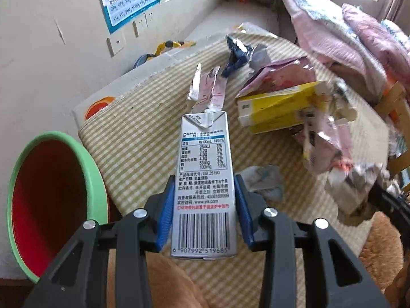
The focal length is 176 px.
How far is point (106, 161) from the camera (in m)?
0.216
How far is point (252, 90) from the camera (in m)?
0.223
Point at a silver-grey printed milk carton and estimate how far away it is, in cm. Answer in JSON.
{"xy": [203, 185], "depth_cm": 10.3}
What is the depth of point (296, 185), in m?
0.212
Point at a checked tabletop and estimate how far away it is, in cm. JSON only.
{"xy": [139, 139], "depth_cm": 23.8}
